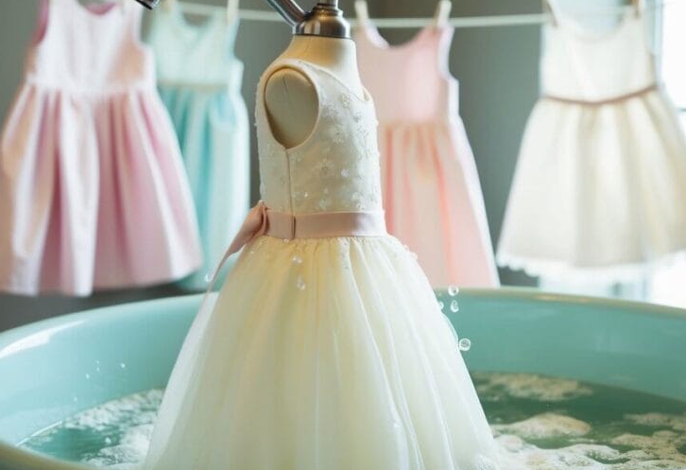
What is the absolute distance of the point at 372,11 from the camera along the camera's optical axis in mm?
2235

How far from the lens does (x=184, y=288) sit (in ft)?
6.37

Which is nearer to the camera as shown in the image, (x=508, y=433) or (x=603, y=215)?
(x=508, y=433)

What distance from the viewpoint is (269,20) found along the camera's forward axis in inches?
81.0

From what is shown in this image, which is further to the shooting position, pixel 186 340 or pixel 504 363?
pixel 504 363

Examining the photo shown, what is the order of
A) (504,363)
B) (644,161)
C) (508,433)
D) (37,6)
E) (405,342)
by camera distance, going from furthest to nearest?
(37,6) > (644,161) > (504,363) > (508,433) > (405,342)

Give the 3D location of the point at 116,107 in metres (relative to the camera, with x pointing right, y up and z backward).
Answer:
(-0.36, 0.21, -1.65)

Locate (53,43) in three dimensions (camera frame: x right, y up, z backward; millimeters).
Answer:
(-447, 296, -1584)

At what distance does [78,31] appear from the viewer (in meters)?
1.61

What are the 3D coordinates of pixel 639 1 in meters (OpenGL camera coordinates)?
(0.45, 0.36, -1.52)

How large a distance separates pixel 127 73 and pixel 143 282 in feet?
1.12

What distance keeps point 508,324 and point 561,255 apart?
0.51 metres

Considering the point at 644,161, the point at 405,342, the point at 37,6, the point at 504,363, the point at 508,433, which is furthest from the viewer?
the point at 37,6

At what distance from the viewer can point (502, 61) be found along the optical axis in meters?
1.93

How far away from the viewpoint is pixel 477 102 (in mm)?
1994

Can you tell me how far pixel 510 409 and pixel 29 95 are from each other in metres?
0.95

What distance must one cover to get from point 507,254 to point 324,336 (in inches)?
39.1

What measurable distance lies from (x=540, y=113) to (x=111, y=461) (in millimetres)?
1008

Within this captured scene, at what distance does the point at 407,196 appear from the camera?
5.56 feet

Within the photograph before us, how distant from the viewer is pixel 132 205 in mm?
1658

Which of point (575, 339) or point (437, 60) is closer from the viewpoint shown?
point (575, 339)

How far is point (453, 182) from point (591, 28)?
41 cm

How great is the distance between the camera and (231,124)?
1.77m
